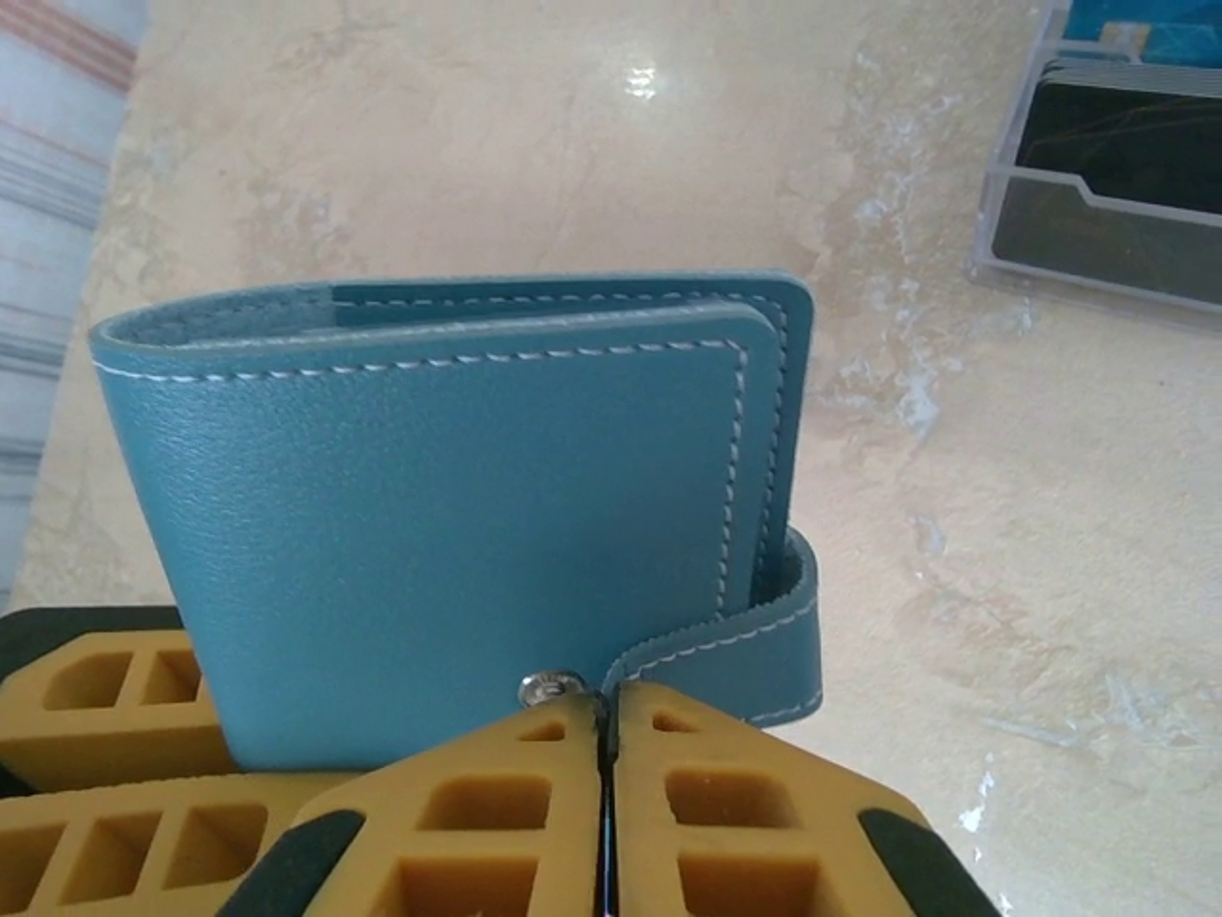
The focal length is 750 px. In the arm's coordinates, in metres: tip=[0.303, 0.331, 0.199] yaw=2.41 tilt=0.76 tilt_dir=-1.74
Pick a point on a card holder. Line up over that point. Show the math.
Card holder: pixel (461, 480)
Spot straight below the gripper: (862, 630)
Error right in the picture ≈ -0.005 m
Error up in the picture ≈ 0.028 m
Picture right, in the arm's axes = (cos(yaw), sin(yaw)) = (cos(2.41), sin(2.41)) = (-0.744, 0.668)
Picture up, in the arm's axes = (-sin(yaw), cos(yaw)) = (-0.668, -0.744)
Move = error right · picture right + error up · picture up = -0.005 · (-0.744, 0.668) + 0.028 · (-0.668, -0.744) = (-0.015, -0.024) m
Target = tip + move = (0.303, 0.331) + (-0.015, -0.024) = (0.288, 0.307) m
Length of the move = √((-0.015)² + (-0.024)²) = 0.028 m
Lined up before the move (within 0.02 m)? 0.028 ≥ 0.02, so no
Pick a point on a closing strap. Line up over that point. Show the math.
Closing strap: pixel (764, 633)
Spot straight below the gripper: (862, 630)
Error right in the picture ≈ 0.018 m, ignoring height (the point only appears left of the landing spot because of the viewpoint)
Error up in the picture ≈ 0.012 m
Picture right, in the arm's axes = (cos(yaw), sin(yaw)) = (cos(2.41), sin(2.41)) = (-0.744, 0.668)
Picture up, in the arm's axes = (-sin(yaw), cos(yaw)) = (-0.668, -0.744)
Move = error right · picture right + error up · picture up = 0.018 · (-0.744, 0.668) + 0.012 · (-0.668, -0.744) = (-0.021, 0.003) m
Target = tip + move = (0.303, 0.331) + (-0.021, 0.003) = (0.282, 0.334) m
Length of the move = √((-0.021)² + 0.003²) = 0.021 m
Lined up before the move (within 0.02 m)? 0.021 ≥ 0.02, so no
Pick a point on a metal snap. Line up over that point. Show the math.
Metal snap: pixel (550, 684)
Spot straight below the gripper: (862, 630)
Error right in the picture ≈ -0.006 m
Error up in the picture ≈ 0.005 m, ignoring height (the point only appears below the landing spot because of the viewpoint)
Picture right, in the arm's axes = (cos(yaw), sin(yaw)) = (cos(2.41), sin(2.41)) = (-0.744, 0.668)
Picture up, in the arm's axes = (-sin(yaw), cos(yaw)) = (-0.668, -0.744)
Move = error right · picture right + error up · picture up = -0.006 · (-0.744, 0.668) + 0.005 · (-0.668, -0.744) = (0.001, -0.008) m
Target = tip + move = (0.303, 0.331) + (0.001, -0.008) = (0.304, 0.323) m
Length of the move = √(0.001² + (-0.008)²) = 0.008 m
Lined up before the move (within 0.02 m)? 0.008 < 0.02, so yes
